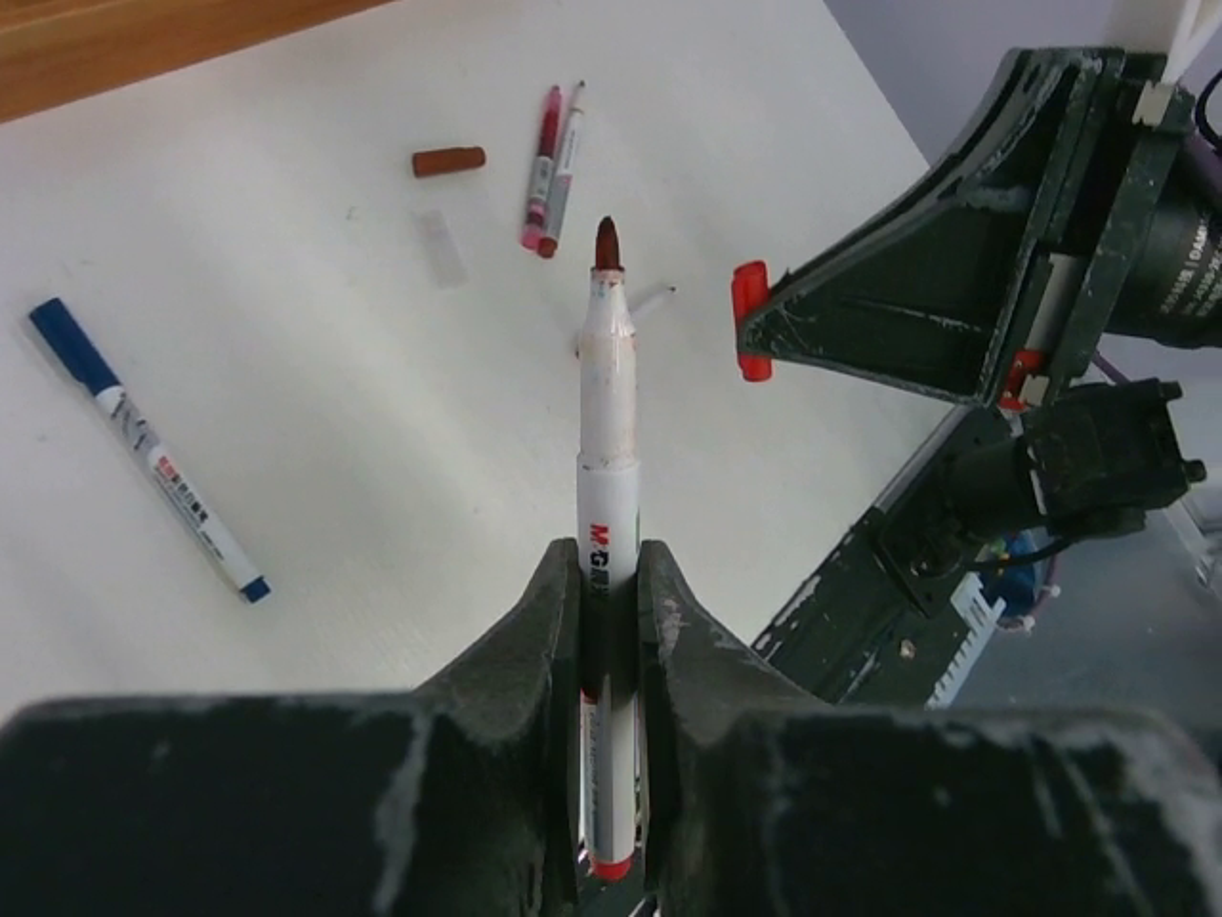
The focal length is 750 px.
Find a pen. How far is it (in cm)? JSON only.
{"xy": [52, 319], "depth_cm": 27.8}
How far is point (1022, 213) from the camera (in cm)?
20.9
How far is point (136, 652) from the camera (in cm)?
27.2
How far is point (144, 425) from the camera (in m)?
0.285
